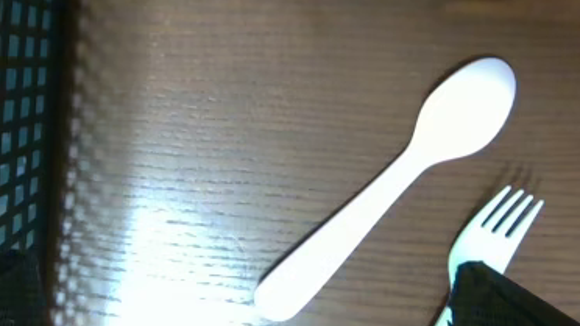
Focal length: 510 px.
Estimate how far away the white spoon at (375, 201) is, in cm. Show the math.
Actual span ≈ 16.2 cm
Endpoints: (262, 315), (509, 68)
Apparent span = sqrt((509 - 262)^2 + (315 - 68)^2) = 349 px
Distance from the camera = focal length * actual span / apparent span = 510 * 16.2 / 349 = 23.7 cm
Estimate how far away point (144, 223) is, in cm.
24.6
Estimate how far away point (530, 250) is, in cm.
23.3
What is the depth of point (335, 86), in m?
0.234
